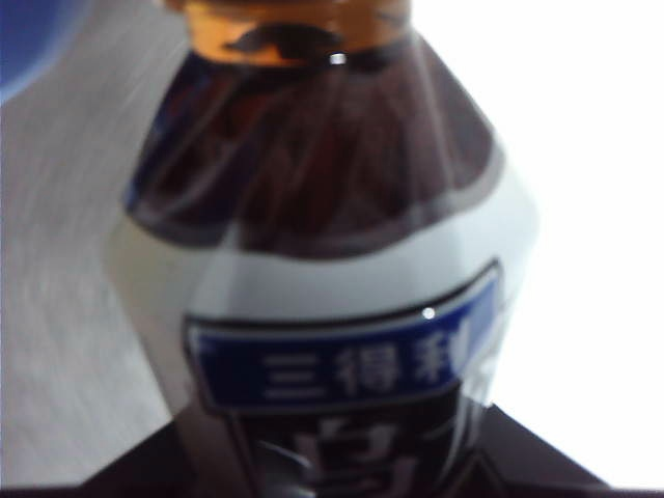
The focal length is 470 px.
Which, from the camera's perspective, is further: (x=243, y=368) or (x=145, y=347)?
(x=145, y=347)

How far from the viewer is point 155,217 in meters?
0.268

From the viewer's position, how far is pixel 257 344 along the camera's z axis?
8.5 centimetres

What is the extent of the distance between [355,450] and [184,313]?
0.239 m

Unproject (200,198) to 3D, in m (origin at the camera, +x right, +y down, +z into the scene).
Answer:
(-0.078, -0.028, 0.263)

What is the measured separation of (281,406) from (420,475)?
27mm

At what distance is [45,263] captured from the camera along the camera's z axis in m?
0.259

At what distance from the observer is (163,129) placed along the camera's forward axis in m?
0.274

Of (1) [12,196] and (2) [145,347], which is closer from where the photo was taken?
(1) [12,196]

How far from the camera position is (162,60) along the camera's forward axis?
27.3 centimetres

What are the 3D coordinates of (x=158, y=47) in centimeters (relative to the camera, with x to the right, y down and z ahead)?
(-10.3, -11.4, 26.7)

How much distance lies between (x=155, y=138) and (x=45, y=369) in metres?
0.154

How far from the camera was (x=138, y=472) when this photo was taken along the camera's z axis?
7.0 centimetres

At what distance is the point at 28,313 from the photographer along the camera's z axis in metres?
0.260

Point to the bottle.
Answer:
(333,259)

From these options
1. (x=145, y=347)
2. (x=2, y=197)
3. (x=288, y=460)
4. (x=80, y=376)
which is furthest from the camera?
(x=145, y=347)

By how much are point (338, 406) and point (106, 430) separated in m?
0.349

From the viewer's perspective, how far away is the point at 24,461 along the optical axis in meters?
0.288
